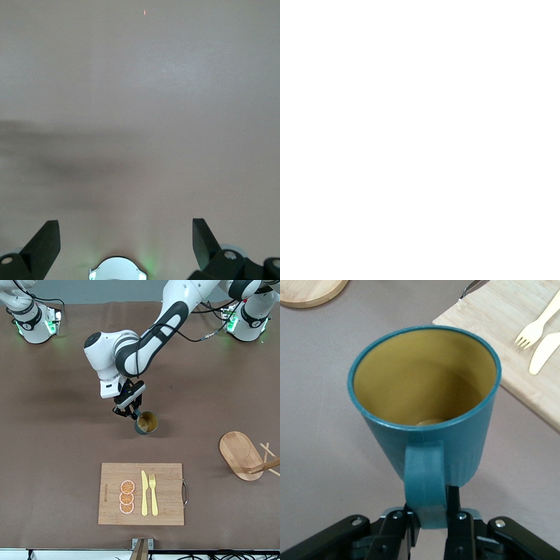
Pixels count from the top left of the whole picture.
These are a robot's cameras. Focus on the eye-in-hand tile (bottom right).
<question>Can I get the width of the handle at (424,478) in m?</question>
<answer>0.018m</answer>
